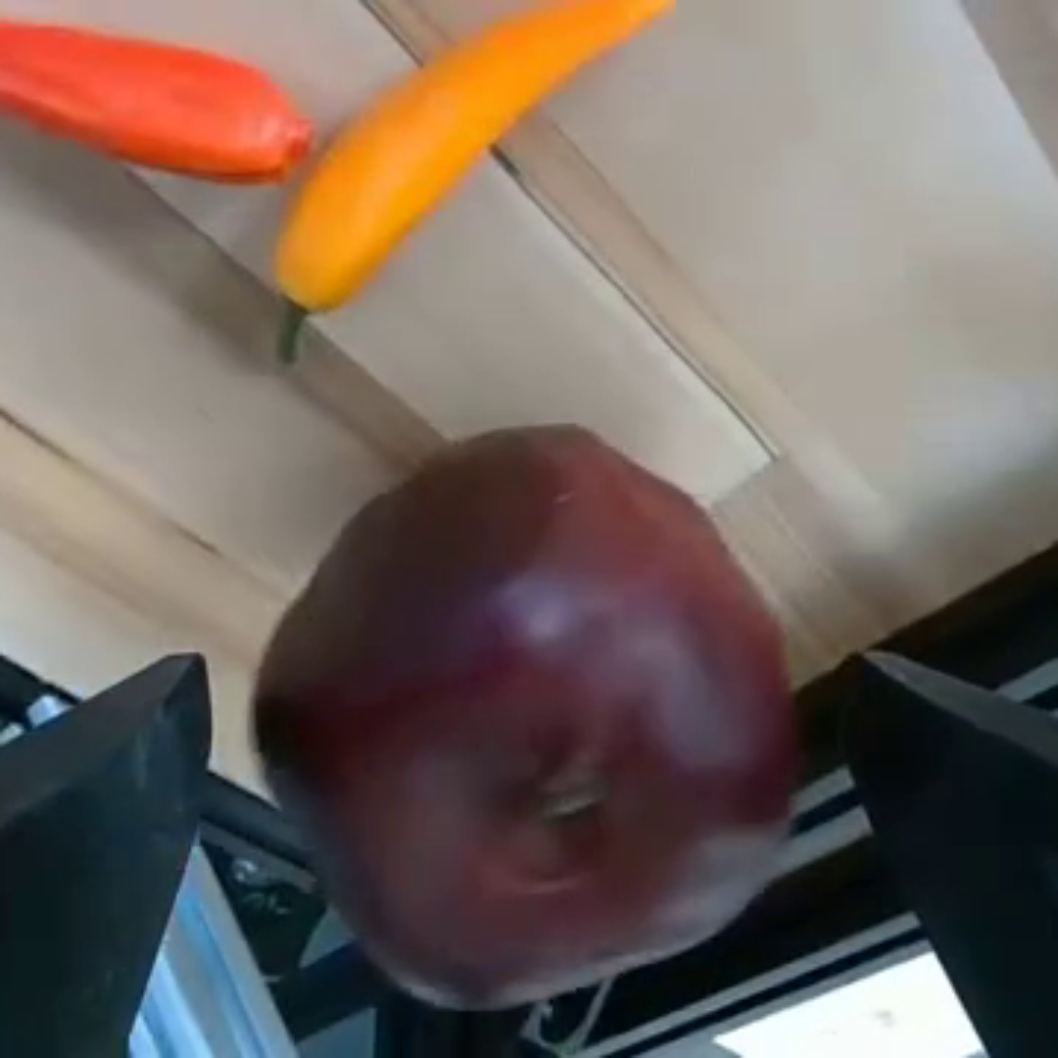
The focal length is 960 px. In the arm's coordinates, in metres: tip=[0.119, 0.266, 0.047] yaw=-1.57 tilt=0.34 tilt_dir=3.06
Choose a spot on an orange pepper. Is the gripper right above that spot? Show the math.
Orange pepper: at (436, 133)
Going straight down, the gripper lands at: (546, 694)
Offset right in the image ≈ -0.014 m
Offset up in the image ≈ 0.048 m
Image right, in the arm's axes = (cos(yaw), sin(yaw)) = (cos(-1.57), sin(-1.57)) = (0.001, -1.000)
Image up, in the arm's axes = (-sin(yaw), cos(yaw)) = (1.000, 0.001)
Move = offset right × image right + offset up × image up = -0.014 × (0.001, -1.000) + 0.048 × (1.000, 0.001) = (0.048, 0.014) m
Target = tip + move = (0.119, 0.266) + (0.048, 0.014) = (0.167, 0.280) m
Distance to move = √(0.048² + 0.014²) = 0.050 m
Lined up (within 0.02 m)? 0.050 ≥ 0.02, so no
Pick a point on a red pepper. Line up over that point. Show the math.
Red pepper: at (57, 92)
Going straight down, the gripper lands at: (546, 694)
Offset right in the image ≈ -0.058 m
Offset up in the image ≈ 0.053 m
Image right, in the arm's axes = (cos(yaw), sin(yaw)) = (cos(-1.57), sin(-1.57)) = (0.001, -1.000)
Image up, in the arm's axes = (-sin(yaw), cos(yaw)) = (1.000, 0.001)
Move = offset right × image right + offset up × image up = -0.058 × (0.001, -1.000) + 0.053 × (1.000, 0.001) = (0.053, 0.058) m
Target = tip + move = (0.119, 0.266) + (0.053, 0.058) = (0.172, 0.324) m
Distance to move = √(0.053² + 0.058²) = 0.079 m
Already lined up (within 0.02 m)? 0.079 ≥ 0.02, so no
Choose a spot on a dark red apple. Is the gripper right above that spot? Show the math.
Dark red apple: at (524, 648)
Going straight down, the gripper lands at: (546, 694)
Offset right in the image ≈ -0.004 m
Offset up in the image ≈ 0.014 m
Image right, in the arm's axes = (cos(yaw), sin(yaw)) = (cos(-1.57), sin(-1.57)) = (0.001, -1.000)
Image up, in the arm's axes = (-sin(yaw), cos(yaw)) = (1.000, 0.001)
Move = offset right × image right + offset up × image up = -0.004 × (0.001, -1.000) + 0.014 × (1.000, 0.001) = (0.014, 0.004) m
Target = tip + move = (0.119, 0.266) + (0.014, 0.004) = (0.133, 0.270) m
Distance to move = √(0.014² + 0.004²) = 0.015 m
Lined up (within 0.02 m)? 0.015 < 0.02, so yes
